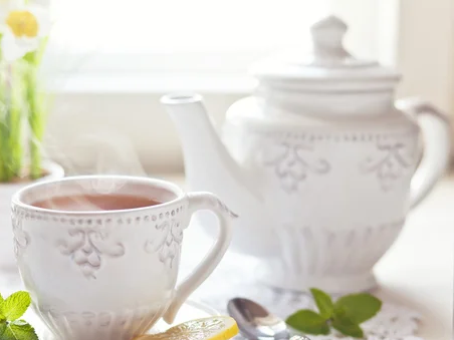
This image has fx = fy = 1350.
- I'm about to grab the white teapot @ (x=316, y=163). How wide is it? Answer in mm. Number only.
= 193
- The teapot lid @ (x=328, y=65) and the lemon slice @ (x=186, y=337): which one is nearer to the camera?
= lemon slice
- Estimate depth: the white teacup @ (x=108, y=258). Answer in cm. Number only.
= 81.4
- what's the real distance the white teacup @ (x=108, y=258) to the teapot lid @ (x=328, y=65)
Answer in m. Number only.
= 0.264
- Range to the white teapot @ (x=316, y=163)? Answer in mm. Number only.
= 963
